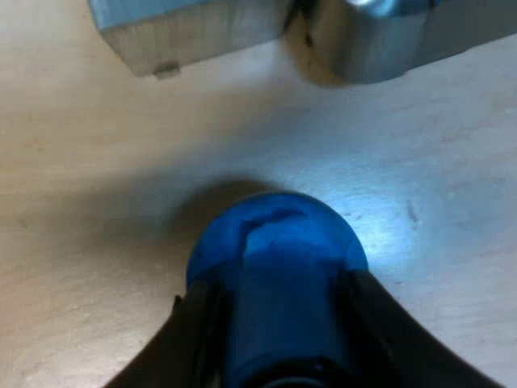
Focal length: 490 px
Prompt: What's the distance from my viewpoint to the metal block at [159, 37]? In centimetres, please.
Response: 13.4 cm

